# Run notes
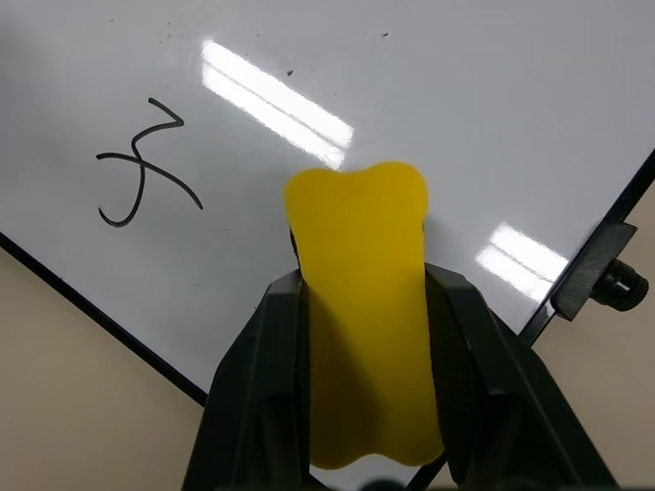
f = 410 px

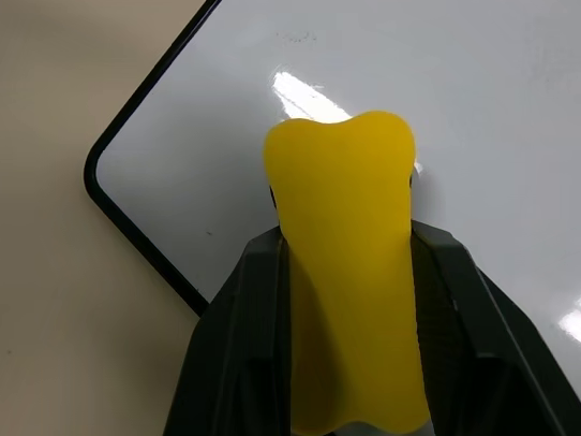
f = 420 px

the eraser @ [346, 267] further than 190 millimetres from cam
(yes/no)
No
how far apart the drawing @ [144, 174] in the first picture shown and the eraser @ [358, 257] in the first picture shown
97 millimetres
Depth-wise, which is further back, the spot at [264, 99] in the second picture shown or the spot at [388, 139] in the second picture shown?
The spot at [264, 99] in the second picture shown
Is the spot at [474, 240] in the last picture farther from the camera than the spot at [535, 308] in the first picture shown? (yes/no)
No
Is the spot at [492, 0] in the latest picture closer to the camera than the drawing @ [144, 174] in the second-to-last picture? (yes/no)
Yes
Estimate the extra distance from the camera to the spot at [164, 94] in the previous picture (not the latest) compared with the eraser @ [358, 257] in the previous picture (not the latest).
56 millimetres
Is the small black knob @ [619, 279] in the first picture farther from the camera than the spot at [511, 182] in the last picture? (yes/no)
Yes
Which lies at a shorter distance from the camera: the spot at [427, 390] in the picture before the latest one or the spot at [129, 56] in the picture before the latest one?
The spot at [427, 390] in the picture before the latest one
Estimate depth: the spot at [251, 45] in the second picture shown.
128 millimetres
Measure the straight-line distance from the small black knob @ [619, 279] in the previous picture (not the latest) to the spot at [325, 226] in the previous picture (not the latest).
99 millimetres
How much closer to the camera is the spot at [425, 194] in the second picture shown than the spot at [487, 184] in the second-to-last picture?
22 millimetres
